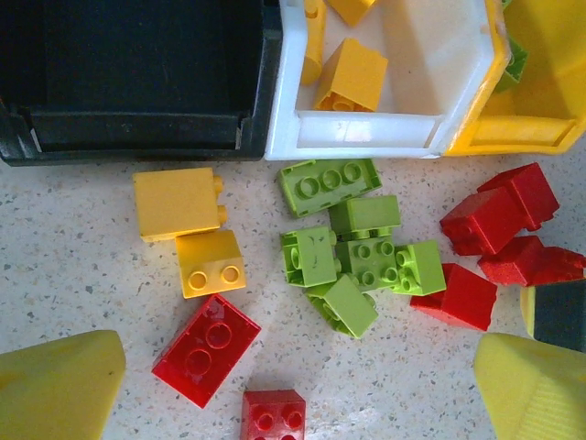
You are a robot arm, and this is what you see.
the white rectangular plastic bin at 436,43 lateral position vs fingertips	3 inches right.
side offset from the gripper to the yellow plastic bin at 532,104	7 inches right.
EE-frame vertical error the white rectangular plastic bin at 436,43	3 inches up.
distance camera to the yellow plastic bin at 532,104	11 inches.
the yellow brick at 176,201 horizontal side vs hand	Left.
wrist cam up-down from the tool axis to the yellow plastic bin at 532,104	1 inch up.
